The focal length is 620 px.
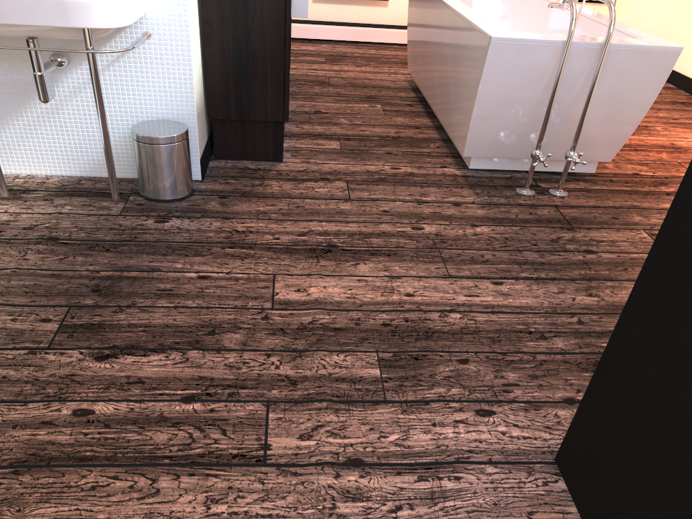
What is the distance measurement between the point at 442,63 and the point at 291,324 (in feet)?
6.65

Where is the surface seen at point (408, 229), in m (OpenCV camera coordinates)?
(0.25, -0.12, 2.45)

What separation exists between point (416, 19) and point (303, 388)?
10.3 ft

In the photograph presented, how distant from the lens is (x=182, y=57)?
245 cm

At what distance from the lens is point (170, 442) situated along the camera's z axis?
143 cm

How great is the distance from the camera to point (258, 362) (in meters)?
1.69

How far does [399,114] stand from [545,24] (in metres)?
1.00

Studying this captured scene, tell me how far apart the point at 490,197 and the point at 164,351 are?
1666mm

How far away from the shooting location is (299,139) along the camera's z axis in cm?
328

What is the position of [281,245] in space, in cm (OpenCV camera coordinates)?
(-24, -5, 227)

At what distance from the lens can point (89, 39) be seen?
82.1 inches

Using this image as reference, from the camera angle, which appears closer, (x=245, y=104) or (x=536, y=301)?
(x=536, y=301)

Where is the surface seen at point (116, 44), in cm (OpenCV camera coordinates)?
(-88, -82, 241)

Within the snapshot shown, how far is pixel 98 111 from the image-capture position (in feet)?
7.27

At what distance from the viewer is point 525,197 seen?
2.80 m

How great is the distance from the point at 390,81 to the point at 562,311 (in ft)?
9.54

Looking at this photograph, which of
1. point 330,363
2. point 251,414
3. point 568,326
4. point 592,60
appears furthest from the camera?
point 592,60

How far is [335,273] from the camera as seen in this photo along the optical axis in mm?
2118

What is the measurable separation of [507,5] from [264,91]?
2.36 m

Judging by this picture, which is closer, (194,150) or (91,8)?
(91,8)

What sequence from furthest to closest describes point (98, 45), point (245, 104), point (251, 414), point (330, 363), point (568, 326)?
1. point (245, 104)
2. point (98, 45)
3. point (568, 326)
4. point (330, 363)
5. point (251, 414)

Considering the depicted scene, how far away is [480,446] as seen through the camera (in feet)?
4.87

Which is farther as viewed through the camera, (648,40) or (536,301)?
(648,40)
